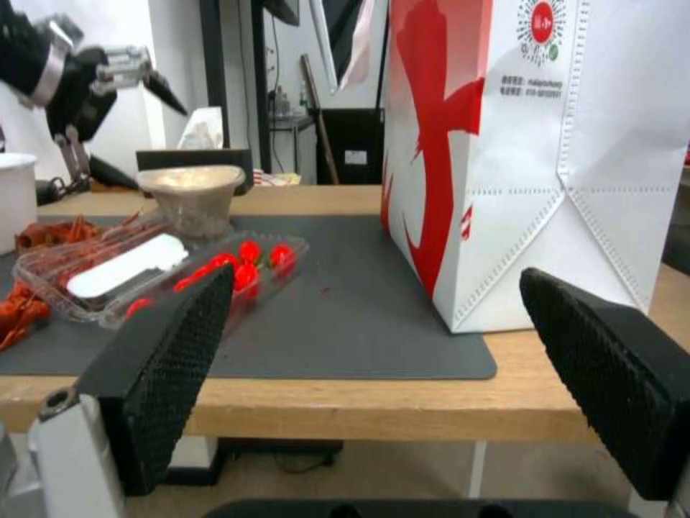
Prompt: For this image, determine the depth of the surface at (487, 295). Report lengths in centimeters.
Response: approximately 30.3 cm

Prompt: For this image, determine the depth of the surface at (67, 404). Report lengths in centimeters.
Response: approximately 6.7 cm

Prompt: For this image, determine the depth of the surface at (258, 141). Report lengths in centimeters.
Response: approximately 145.2 cm

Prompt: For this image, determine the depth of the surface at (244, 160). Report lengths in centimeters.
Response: approximately 78.3 cm

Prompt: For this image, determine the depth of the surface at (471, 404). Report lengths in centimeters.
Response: approximately 24.1 cm

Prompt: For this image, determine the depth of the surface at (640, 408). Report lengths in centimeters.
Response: approximately 7.1 cm

